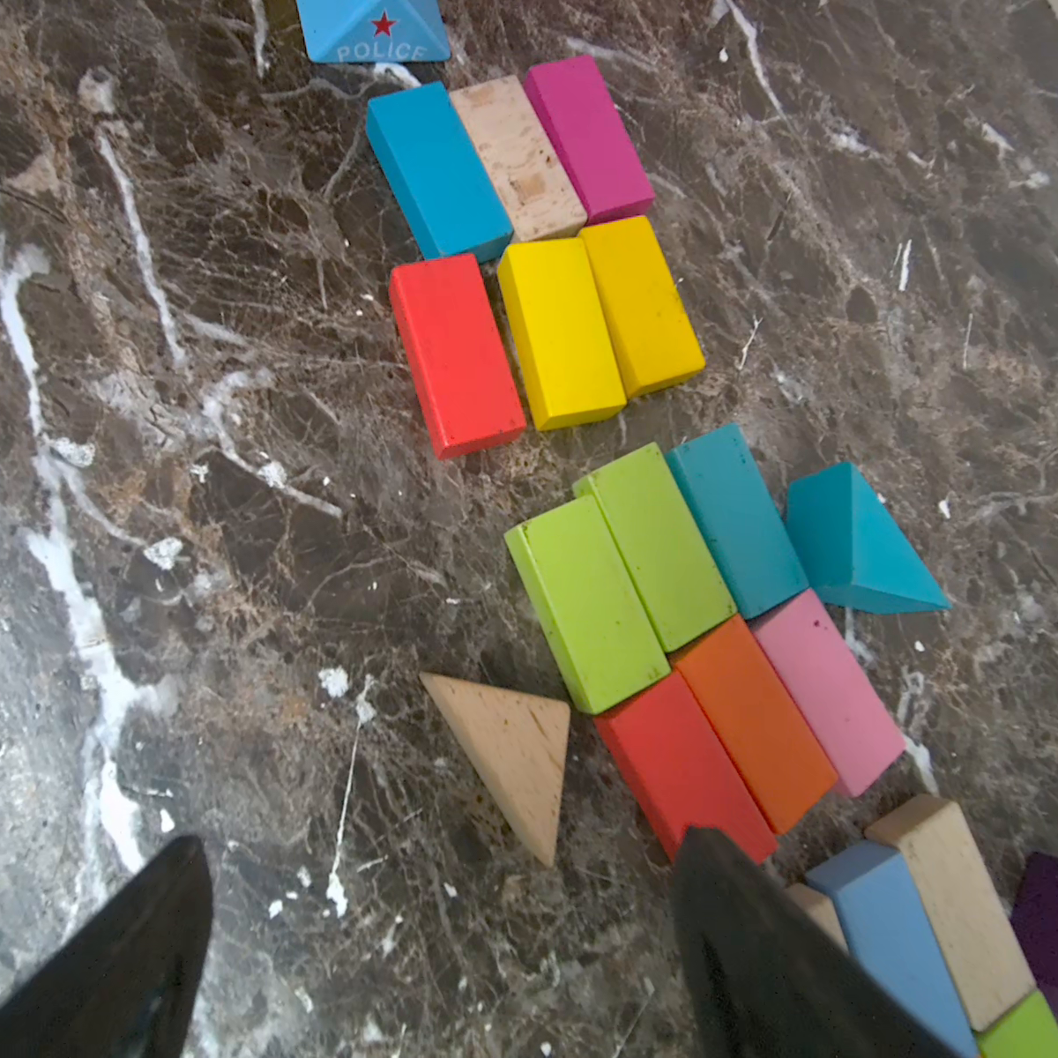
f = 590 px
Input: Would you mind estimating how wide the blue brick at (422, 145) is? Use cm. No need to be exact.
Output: 3 cm
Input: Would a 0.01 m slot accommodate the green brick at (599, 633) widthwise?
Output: Nope
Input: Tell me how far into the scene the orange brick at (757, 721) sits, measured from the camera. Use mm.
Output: About 193 mm.
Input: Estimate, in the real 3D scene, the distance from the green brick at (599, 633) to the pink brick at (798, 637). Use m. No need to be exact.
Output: Around 0.07 m, point to point.
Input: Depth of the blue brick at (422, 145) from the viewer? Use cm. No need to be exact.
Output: I'd say 21 cm.
